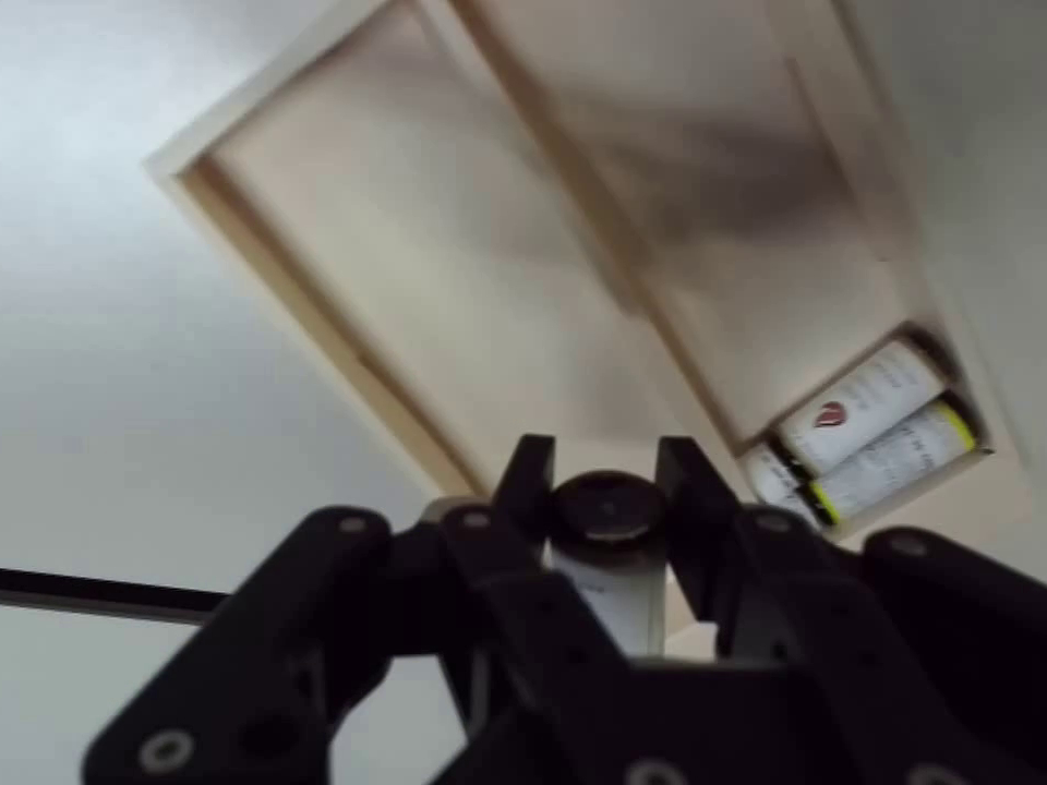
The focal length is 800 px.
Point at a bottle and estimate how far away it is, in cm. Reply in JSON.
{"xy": [894, 379], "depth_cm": 28.0}
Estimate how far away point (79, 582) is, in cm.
32.1
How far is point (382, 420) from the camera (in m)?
0.28
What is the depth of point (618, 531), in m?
0.15
